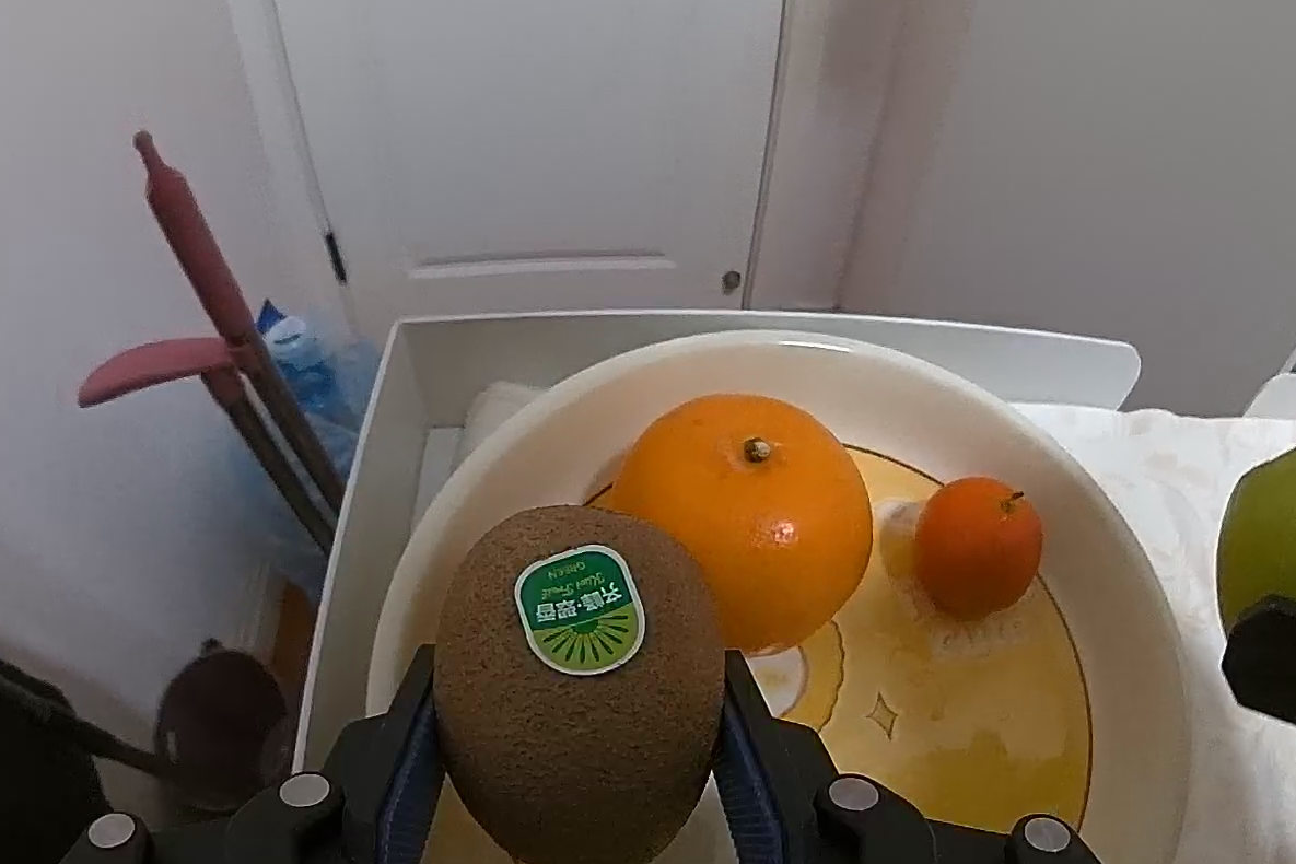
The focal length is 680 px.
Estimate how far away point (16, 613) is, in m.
0.441
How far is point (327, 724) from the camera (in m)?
0.120
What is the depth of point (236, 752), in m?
0.642
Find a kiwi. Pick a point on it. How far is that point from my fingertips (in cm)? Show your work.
Where the fingertips would meet: pixel (581, 670), depth ≈ 13.1 cm
Kiwi: pixel (583, 779), depth ≈ 8.9 cm
Ahead = object depth − fingertip depth = 8.9 − 13.1 = -4.2 cm
Right of the fingertips ≈ 0.0 cm
Down from the fingertips ≈ 0.5 cm
Straight-line distance = √(ahead² + right² + down²) = √((-4.2)² + 0.0² + 0.5²) = 4.2 cm
